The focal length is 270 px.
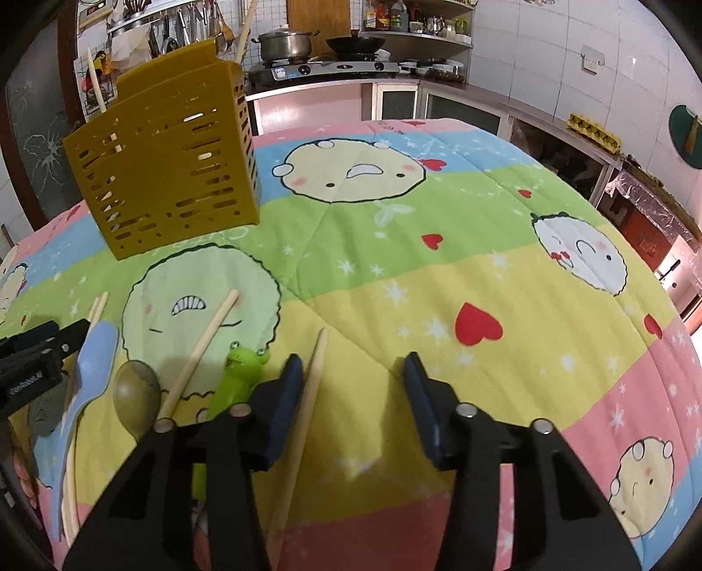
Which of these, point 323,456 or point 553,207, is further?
point 553,207

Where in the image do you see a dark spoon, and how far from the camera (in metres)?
(136, 391), 0.099 metres

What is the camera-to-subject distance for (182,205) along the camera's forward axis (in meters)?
0.173

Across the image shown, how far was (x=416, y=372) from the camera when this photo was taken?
0.333 feet

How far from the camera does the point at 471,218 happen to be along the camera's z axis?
0.186 meters

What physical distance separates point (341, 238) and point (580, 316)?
6.66 inches

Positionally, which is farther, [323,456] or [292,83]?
[292,83]

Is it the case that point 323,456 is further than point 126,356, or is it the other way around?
point 126,356

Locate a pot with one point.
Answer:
[285, 44]

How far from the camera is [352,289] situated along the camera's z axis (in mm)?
151

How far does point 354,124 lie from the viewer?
1.098 ft

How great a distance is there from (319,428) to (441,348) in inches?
2.68

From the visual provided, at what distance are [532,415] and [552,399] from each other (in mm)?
15

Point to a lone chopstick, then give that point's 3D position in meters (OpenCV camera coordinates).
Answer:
[314, 374], at (-0.017, 0.040, 0.120)

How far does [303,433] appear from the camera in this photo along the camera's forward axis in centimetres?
10.2

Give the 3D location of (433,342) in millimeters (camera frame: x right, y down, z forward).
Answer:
(40, 27, 127)

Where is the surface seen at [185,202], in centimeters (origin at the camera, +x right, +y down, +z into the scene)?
(-12.8, -6.6, 17.2)

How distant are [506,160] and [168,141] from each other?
13.24 inches

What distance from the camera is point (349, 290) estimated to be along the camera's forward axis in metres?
0.150

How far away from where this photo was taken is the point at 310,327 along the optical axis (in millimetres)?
138
